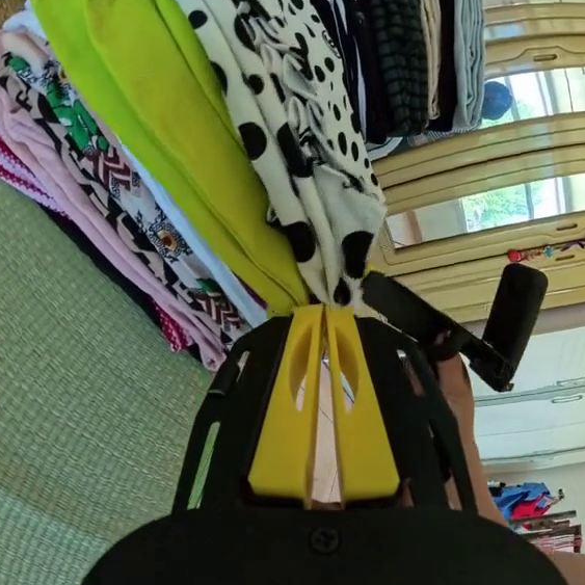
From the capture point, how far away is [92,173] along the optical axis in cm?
39.1

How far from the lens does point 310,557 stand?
0.133 feet

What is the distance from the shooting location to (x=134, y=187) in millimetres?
405

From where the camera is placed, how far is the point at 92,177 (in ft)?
1.308

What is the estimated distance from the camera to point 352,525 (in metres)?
0.045

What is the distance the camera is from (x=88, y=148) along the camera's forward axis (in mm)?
359

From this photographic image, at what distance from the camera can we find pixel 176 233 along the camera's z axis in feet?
1.499

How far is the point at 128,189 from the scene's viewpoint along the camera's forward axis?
406 mm

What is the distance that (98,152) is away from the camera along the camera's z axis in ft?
1.201
